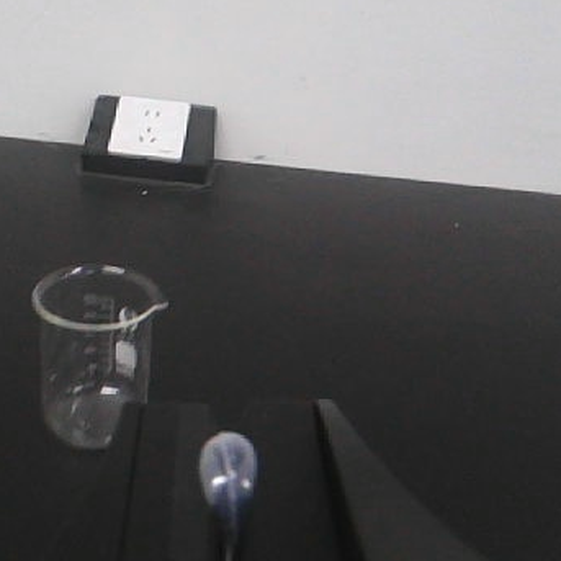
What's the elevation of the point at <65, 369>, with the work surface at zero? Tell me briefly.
Its height is 5.6 cm.
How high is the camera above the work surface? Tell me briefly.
It's 33.4 cm up.
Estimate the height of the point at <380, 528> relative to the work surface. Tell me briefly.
It's 26.9 cm up.
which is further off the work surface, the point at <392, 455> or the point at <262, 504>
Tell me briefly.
The point at <262, 504> is higher.
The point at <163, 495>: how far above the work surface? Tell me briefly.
It's 26.4 cm up.
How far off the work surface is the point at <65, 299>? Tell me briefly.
Its height is 7.5 cm.
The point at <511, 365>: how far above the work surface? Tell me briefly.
It's 0.0 cm up.
